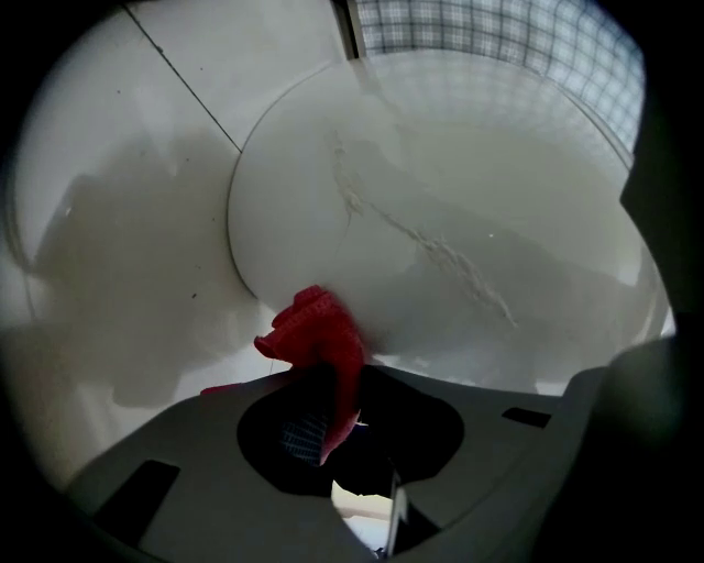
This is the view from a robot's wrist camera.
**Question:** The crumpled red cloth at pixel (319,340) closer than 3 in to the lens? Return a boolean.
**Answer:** false

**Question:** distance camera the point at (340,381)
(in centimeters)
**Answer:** ~10.0 cm

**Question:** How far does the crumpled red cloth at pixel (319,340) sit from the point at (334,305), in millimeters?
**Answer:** ~25 mm

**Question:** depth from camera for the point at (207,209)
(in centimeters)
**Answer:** ~12.0 cm

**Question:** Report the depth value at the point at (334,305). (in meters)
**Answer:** ~0.108 m

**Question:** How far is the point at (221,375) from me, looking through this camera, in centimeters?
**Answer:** ~15.5 cm

